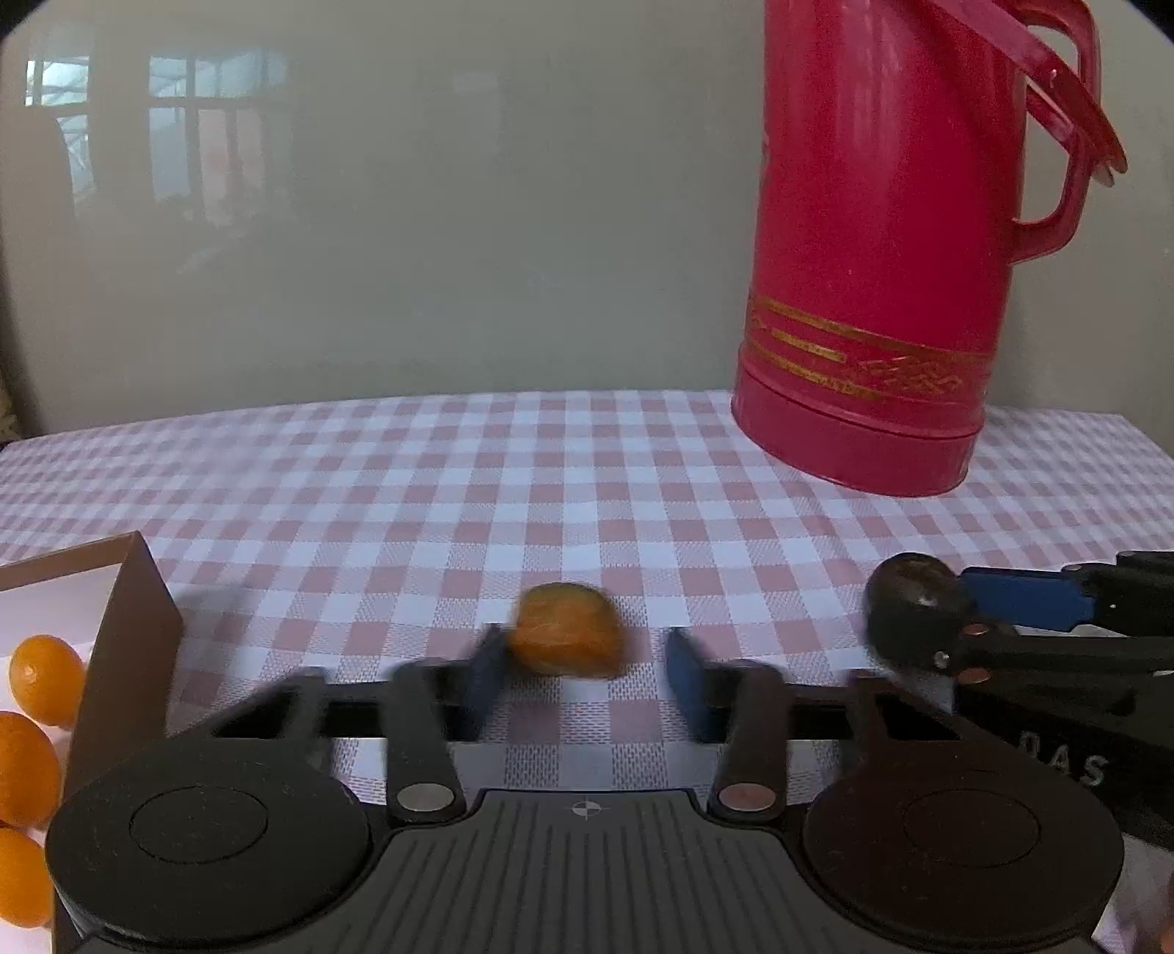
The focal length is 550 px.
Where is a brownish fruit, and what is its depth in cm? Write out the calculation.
Location: (569, 630)
Edges: (514, 626), (623, 632)
Apparent span = √((623 − 514)² + (632 − 626)²) = 109 px
Actual span ≈ 2.9 cm
Depth = focal length × actual span ÷ apparent span = 550 × 2.9 ÷ 109 = 14.6 cm
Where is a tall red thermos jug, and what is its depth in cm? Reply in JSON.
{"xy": [890, 240], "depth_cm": 18.8}
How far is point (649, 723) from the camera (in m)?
0.149
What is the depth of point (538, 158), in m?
0.285
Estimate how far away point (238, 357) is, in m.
0.348
